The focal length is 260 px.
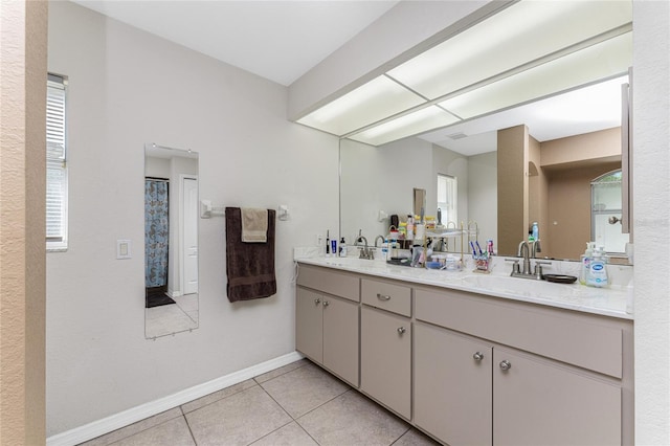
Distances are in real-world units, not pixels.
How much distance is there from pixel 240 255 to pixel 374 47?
1.72m

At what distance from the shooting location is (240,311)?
2121 millimetres

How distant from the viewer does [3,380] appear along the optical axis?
19.4 inches

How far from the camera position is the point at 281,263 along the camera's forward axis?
2.36m

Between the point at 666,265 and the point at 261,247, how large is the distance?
2053 mm

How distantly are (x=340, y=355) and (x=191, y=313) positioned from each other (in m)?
1.12

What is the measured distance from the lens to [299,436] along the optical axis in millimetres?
1525

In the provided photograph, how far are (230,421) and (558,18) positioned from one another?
9.39 ft

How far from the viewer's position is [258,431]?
156cm

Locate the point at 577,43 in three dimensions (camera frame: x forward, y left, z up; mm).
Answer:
(1369, -1256, 931)

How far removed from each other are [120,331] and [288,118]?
2.02 meters

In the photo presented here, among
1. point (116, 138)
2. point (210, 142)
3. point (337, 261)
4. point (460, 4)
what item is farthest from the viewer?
point (337, 261)

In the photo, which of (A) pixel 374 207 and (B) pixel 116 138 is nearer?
(B) pixel 116 138

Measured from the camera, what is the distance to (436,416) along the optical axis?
1368 millimetres

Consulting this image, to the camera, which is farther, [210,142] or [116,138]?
[210,142]

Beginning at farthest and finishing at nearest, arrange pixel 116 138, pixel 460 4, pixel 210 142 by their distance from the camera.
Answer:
pixel 210 142 > pixel 116 138 > pixel 460 4

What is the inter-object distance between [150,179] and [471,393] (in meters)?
2.22

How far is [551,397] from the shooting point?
1.02 meters

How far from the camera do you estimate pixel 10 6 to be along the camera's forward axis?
516 mm

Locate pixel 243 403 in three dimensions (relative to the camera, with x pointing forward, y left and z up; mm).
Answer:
(1820, 631, -1245)

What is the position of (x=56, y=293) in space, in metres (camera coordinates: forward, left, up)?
(1.44, 1.52, -0.39)

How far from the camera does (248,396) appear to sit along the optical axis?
190cm
